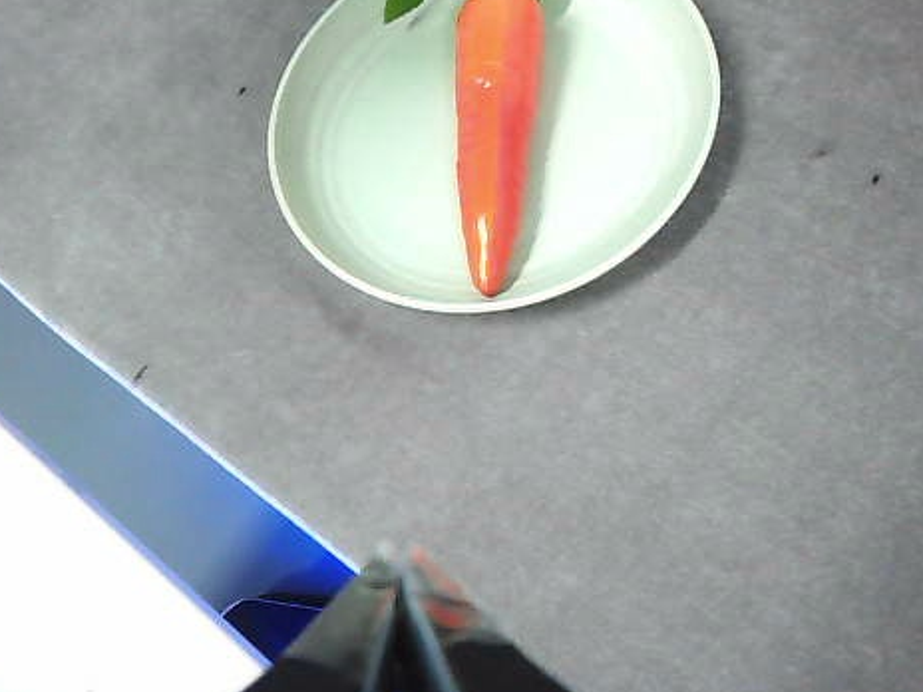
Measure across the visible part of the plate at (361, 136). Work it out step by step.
True size ≈ 20.2 cm
Edge pixels: (269, 135), (718, 110)
Apparent size = √((718 - 269)² + (135 - 110)²) = 450 px
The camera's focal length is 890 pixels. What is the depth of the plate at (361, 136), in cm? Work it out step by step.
Distance from the camera = focal length · true size / apparent size = 890 · 20.2 / 450 = 40.0 cm
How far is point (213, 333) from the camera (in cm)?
41.7
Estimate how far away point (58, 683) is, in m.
0.370
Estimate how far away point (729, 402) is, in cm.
35.1
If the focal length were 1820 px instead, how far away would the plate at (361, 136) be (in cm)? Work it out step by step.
Distance from the camera = focal length · true size / apparent size = 1820 · 20.2 / 450 = 81.7 cm
